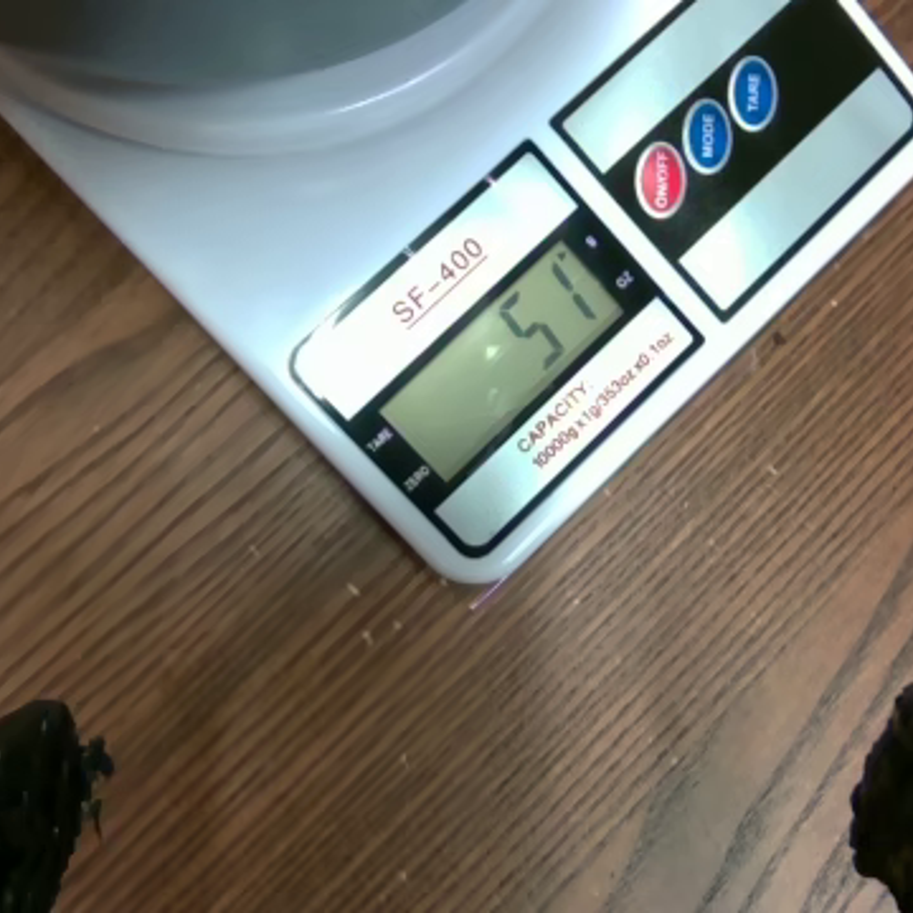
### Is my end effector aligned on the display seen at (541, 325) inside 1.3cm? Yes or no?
No

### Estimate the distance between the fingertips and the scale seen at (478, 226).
10.6cm

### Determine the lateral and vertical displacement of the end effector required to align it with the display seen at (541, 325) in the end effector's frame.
1.1cm right, 2.3cm up

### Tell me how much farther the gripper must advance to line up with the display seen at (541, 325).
9.1cm

